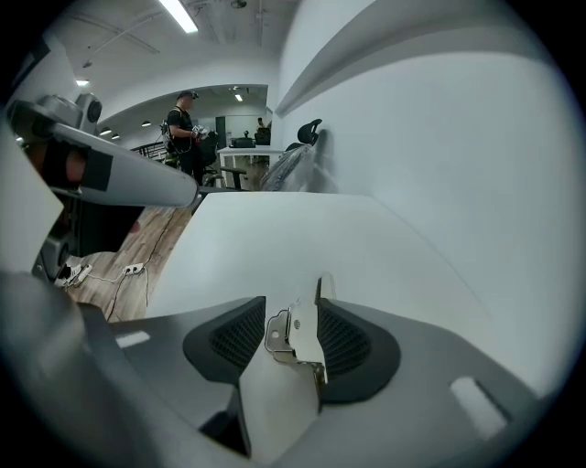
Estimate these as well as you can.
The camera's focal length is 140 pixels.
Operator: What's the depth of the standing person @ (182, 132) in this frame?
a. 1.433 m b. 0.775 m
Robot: a.
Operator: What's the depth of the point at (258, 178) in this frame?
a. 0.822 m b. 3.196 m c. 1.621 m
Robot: b.
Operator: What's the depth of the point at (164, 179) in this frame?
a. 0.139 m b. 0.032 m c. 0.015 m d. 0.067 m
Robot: d.
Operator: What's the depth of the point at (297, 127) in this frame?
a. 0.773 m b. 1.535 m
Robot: b.
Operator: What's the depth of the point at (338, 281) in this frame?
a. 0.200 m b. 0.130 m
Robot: a.
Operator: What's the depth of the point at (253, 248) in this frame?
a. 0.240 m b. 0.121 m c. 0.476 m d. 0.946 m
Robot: a.
